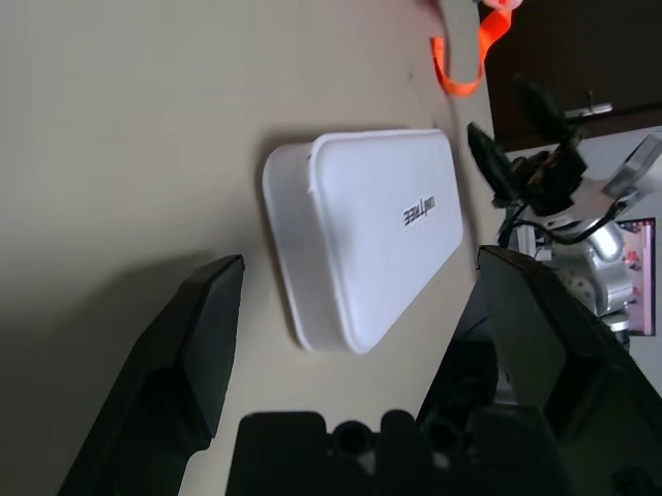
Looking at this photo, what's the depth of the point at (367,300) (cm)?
17.2 cm
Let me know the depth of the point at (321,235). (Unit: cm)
15.1 cm
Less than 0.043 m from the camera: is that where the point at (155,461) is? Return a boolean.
false
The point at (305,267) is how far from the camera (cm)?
15.8 cm
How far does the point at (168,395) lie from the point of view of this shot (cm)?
7.9 cm
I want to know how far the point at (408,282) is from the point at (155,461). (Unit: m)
0.156 m
